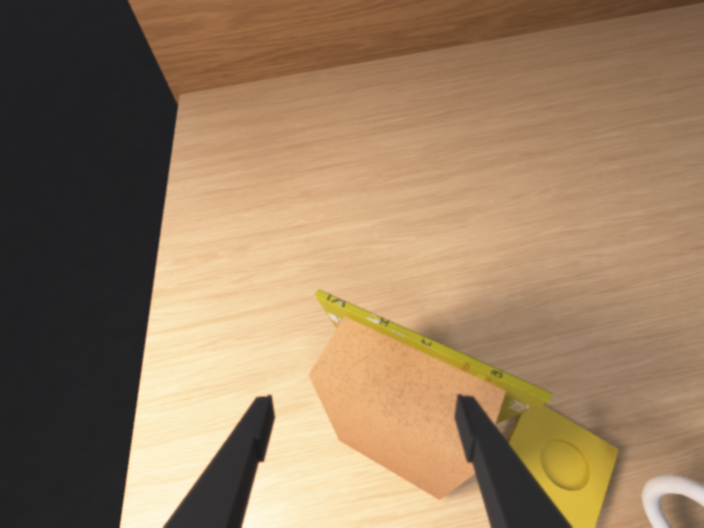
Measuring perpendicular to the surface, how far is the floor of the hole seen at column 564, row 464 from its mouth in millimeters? 5 mm
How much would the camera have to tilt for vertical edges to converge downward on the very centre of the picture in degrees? 37 degrees
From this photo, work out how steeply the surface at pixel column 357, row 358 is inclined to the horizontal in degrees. 0 degrees
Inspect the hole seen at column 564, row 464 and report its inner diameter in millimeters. 35 mm
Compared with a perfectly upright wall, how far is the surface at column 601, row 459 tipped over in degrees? 90 degrees
